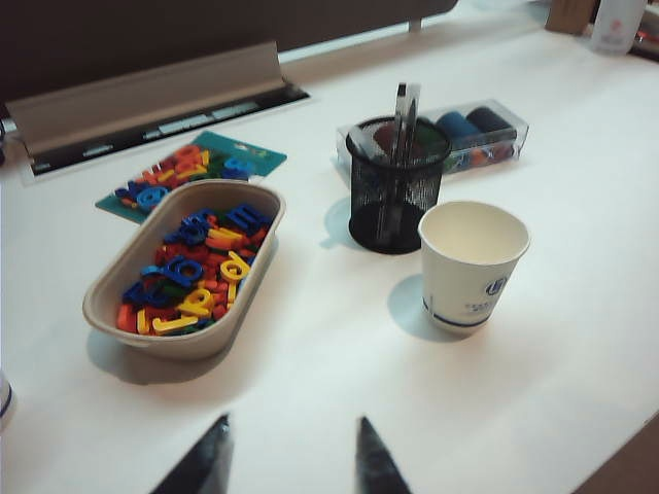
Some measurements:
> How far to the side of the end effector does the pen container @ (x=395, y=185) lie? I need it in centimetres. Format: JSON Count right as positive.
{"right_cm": 5.4}
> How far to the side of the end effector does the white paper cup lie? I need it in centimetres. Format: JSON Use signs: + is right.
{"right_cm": 9.3}
